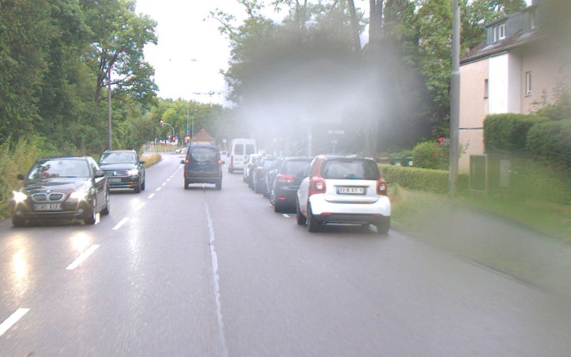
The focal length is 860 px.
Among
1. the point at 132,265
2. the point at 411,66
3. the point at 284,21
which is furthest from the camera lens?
the point at 411,66

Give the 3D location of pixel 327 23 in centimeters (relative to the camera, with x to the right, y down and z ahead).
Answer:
(258, -904, 5296)

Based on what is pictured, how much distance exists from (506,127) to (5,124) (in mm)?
28597

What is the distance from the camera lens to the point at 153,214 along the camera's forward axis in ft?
68.6

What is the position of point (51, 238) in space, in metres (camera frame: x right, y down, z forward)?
(-4.20, 1.04, 15.30)

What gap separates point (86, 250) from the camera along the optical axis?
1335cm

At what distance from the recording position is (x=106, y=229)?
55.9ft

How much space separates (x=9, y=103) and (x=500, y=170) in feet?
88.1

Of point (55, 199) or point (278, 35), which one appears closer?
point (55, 199)

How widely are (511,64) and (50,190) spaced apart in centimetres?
2781

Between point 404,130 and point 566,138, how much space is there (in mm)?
39608

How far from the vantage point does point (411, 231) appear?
17.6 m

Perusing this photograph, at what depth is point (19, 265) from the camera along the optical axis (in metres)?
11.7

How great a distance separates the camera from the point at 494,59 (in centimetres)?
4297

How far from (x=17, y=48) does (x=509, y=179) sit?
31.5 metres

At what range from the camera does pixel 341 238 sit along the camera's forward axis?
635 inches

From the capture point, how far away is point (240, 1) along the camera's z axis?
61.7 metres

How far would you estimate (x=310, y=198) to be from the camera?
18.1m

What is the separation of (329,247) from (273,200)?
12445 mm

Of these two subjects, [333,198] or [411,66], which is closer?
[333,198]

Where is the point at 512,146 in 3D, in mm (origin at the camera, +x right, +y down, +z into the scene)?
(6710, -925, 26277)

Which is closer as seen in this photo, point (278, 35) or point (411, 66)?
point (278, 35)

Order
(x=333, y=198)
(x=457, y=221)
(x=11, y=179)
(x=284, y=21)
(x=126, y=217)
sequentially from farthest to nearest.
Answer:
(x=284, y=21) → (x=11, y=179) → (x=126, y=217) → (x=333, y=198) → (x=457, y=221)
